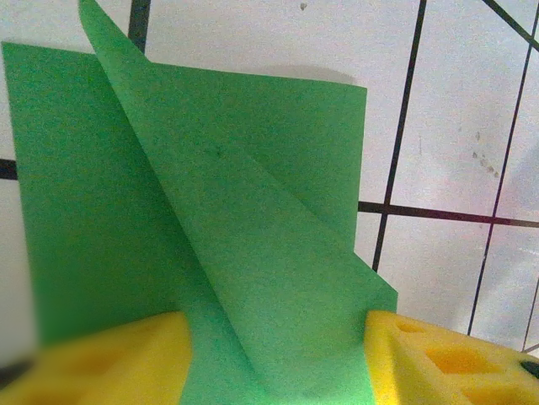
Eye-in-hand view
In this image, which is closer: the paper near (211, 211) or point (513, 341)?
The paper near (211, 211)

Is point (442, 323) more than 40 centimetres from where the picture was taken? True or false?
False

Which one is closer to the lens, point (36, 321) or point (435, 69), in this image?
Point (36, 321)

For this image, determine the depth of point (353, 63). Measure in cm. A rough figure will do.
11 centimetres

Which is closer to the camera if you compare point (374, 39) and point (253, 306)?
Point (253, 306)

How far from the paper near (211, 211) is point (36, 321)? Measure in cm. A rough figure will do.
4 centimetres

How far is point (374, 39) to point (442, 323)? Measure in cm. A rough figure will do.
15 centimetres

